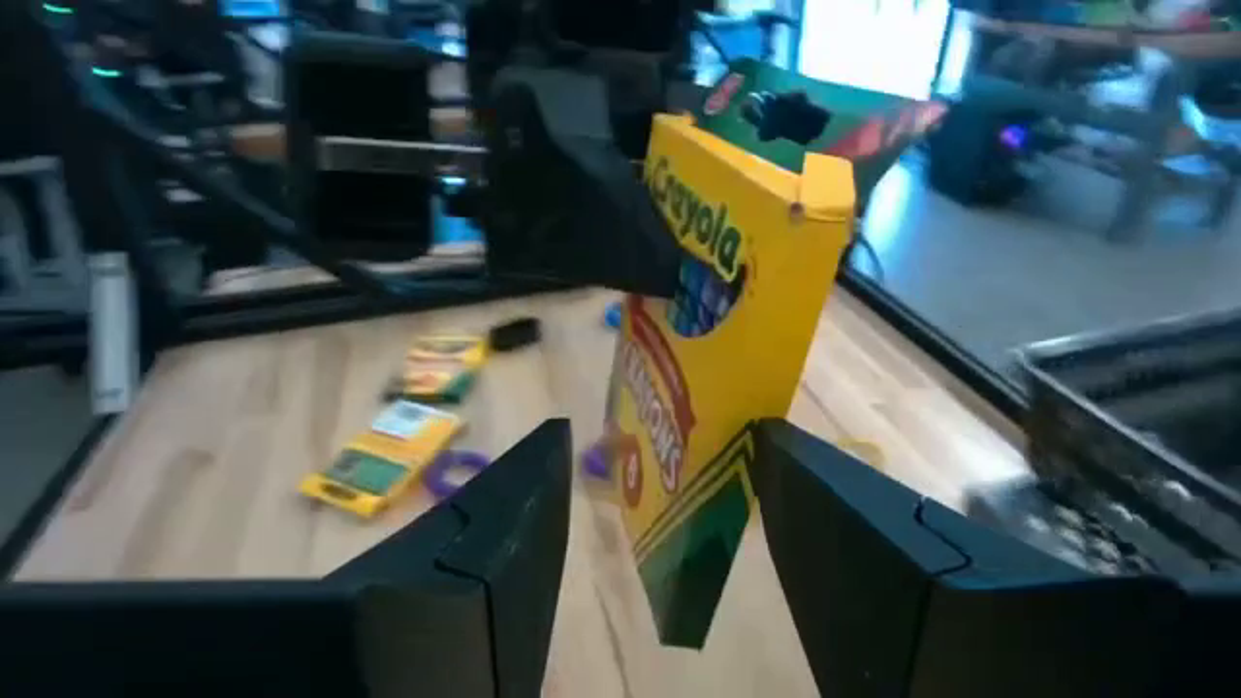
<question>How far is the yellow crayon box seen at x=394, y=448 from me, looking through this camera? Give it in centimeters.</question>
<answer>~49.1 centimeters</answer>
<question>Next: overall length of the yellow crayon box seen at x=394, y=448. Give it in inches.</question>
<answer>~4.3 inches</answer>
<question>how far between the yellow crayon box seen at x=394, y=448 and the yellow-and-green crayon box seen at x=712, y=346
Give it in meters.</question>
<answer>~0.423 meters</answer>
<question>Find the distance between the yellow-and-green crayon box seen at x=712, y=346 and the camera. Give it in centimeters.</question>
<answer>~12.2 centimeters</answer>
